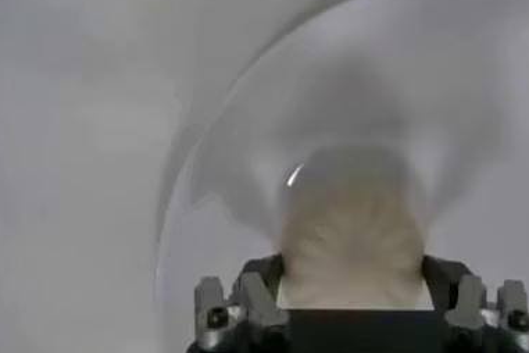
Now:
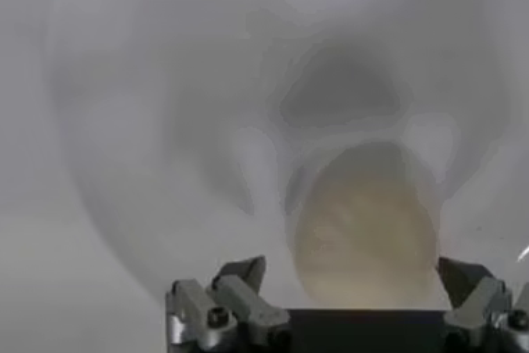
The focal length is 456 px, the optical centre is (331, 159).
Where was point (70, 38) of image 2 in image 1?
[175, 228]
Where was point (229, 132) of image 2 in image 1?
hidden
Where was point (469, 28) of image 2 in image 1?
out of view
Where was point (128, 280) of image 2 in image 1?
out of view
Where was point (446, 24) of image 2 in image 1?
out of view
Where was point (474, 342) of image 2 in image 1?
on the gripper
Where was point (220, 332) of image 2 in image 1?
on the gripper
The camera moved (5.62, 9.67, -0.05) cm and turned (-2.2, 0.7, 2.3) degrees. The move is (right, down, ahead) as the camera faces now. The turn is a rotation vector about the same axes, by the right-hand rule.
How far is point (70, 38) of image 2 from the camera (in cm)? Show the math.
In image 1: (175, 228)
Lens distortion: small
Without the rotation = (175, 228) rotated by (2.2, -0.7, -2.3) degrees = (172, 217)
Parallax in y = 217 - 38 = 179 px
Pixels from centre = 217 - 159 = 58 px
Depth = (focal length · move down - pixels from centre · move ahead) / parallax = (456 · 9.67 - 58 · (-0.05)) / 179 = (4409.52 - (-2.9)) / 179 = 4412.42 / 179 = 24.7 cm
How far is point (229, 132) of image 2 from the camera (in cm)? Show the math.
In image 1: hidden, so can't triangulate
Estimated depth ≈ 25.6 cm
